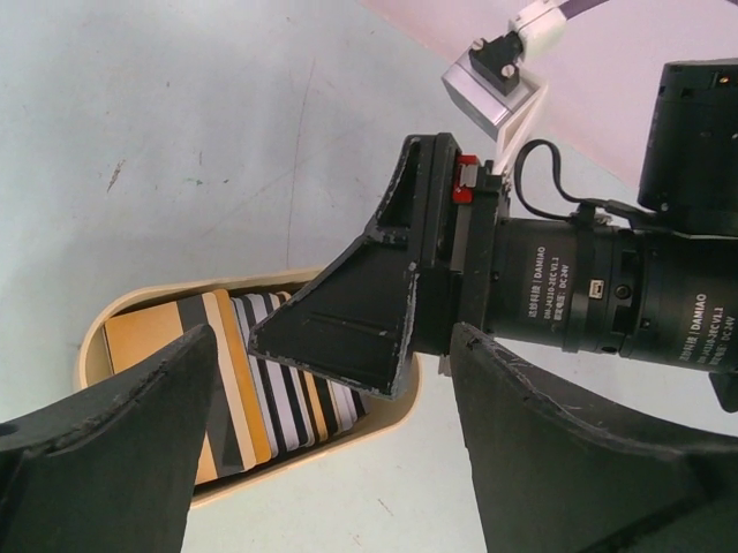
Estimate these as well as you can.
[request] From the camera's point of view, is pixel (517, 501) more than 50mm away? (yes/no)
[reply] Yes.
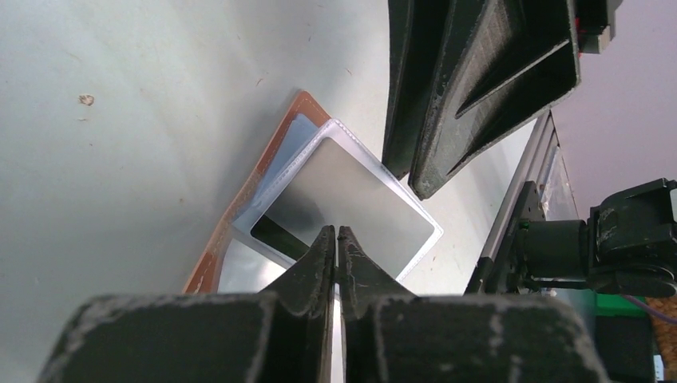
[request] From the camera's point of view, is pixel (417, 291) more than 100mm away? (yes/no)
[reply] Yes.
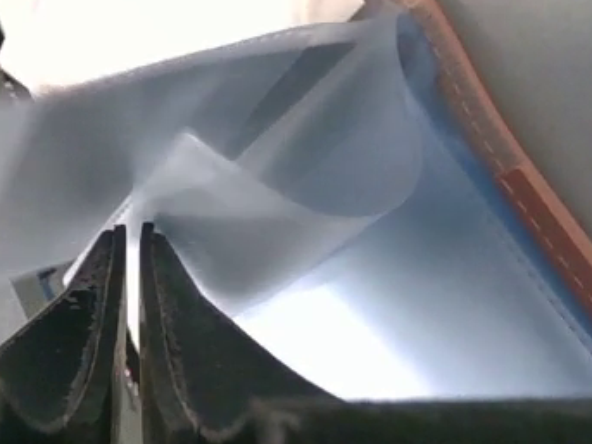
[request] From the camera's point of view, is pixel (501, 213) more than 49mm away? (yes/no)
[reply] Yes.
